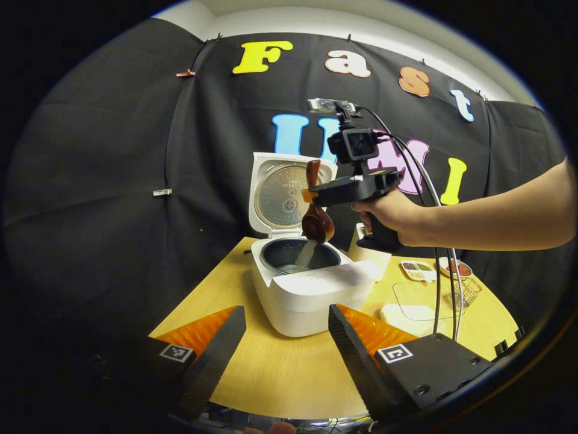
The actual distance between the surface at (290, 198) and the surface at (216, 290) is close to 36.9 cm.
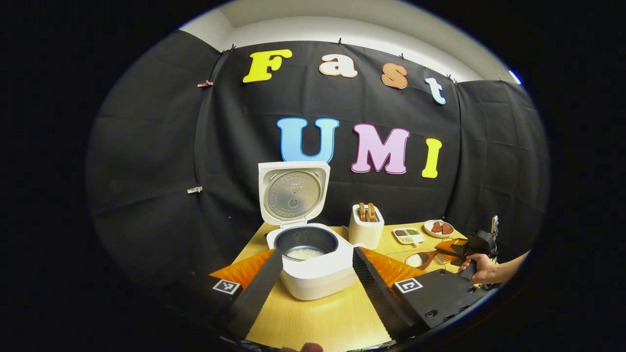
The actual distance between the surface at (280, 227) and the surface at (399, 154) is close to 76.1 cm.
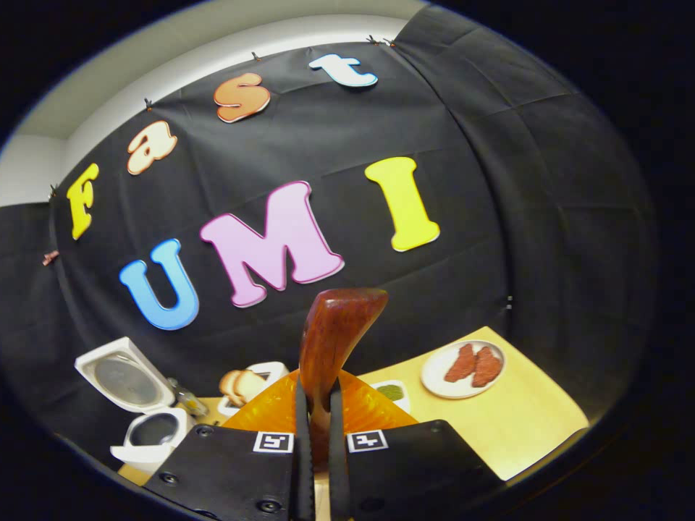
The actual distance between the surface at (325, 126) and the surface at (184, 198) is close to 51.7 cm.
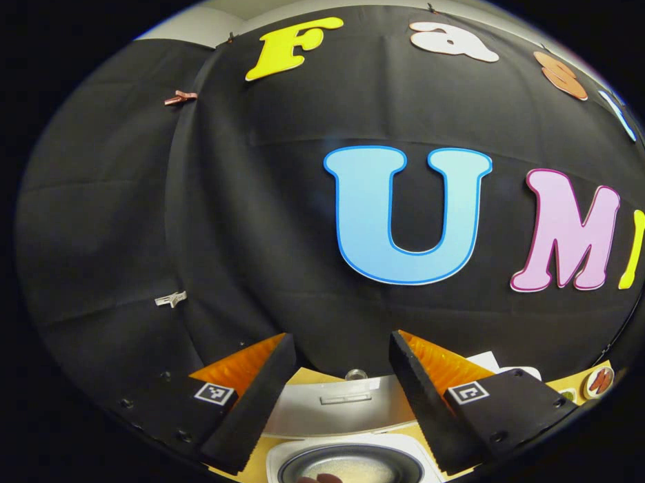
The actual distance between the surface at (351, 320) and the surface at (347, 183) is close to 33.0 cm.
